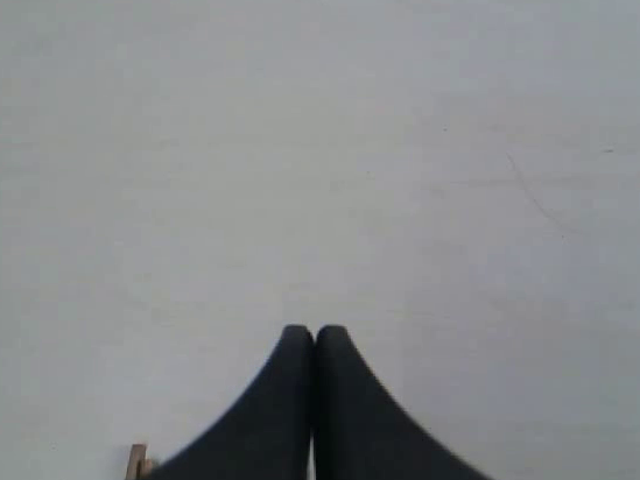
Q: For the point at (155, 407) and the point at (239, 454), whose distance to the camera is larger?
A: The point at (155, 407)
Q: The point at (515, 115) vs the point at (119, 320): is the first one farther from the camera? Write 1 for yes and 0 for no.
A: 1
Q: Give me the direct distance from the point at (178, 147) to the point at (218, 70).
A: 5.3 centimeters
